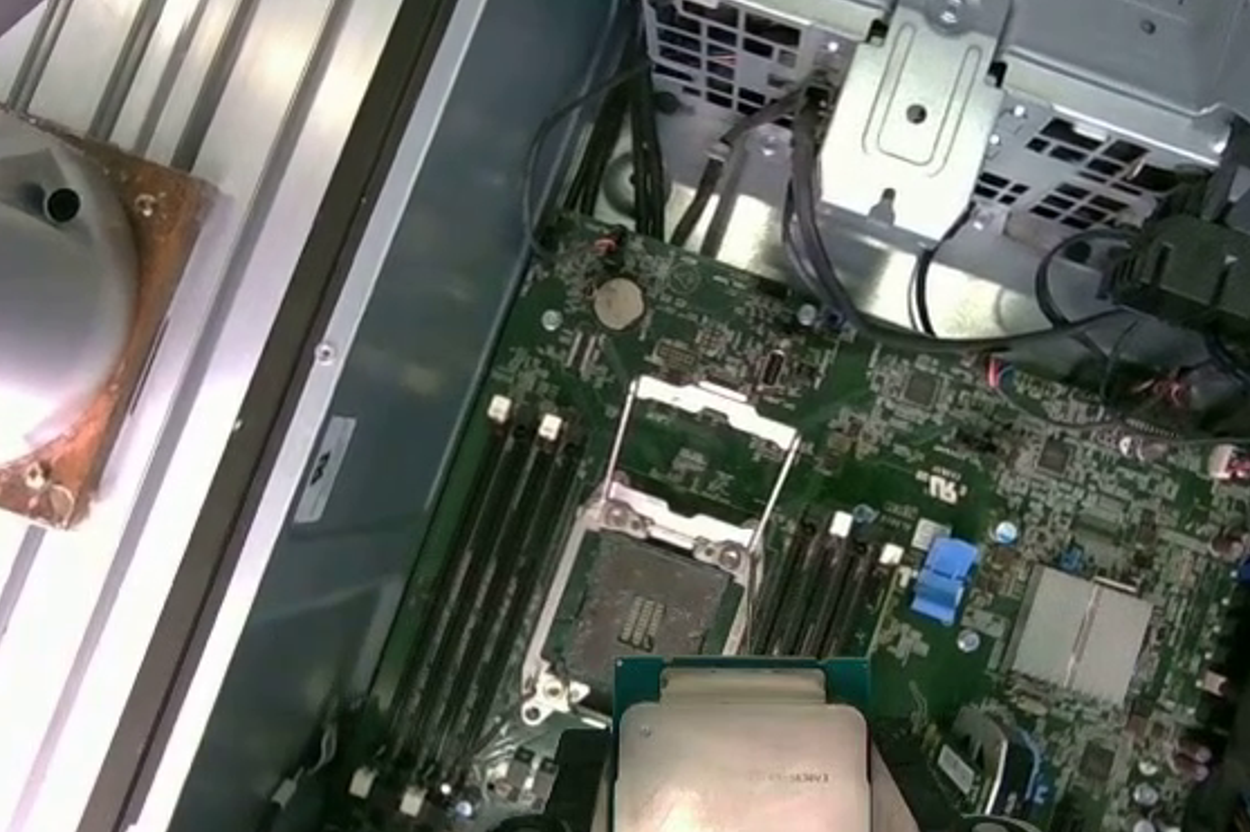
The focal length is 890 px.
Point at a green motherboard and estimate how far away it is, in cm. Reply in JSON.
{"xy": [856, 454], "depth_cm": 34.8}
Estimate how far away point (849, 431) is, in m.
0.349
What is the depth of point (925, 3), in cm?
27.7
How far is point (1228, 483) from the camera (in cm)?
34.5
